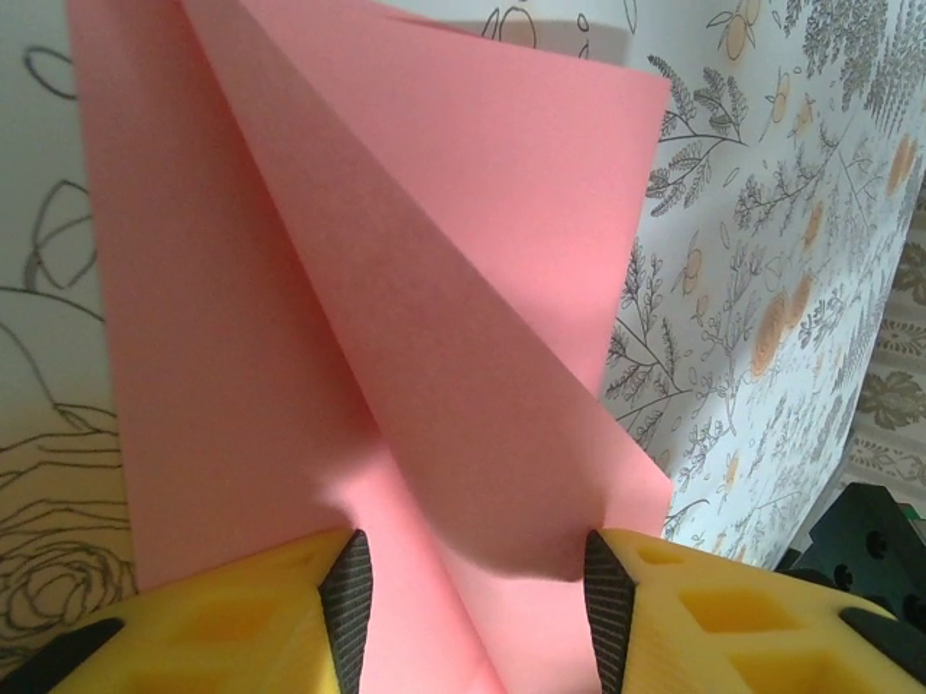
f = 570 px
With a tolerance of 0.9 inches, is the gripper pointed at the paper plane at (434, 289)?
No

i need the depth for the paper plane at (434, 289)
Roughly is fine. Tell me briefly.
3 inches or so.

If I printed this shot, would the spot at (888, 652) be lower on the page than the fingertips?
Yes.

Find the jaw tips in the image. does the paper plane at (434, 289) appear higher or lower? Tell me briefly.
The paper plane at (434, 289) is higher in the image.

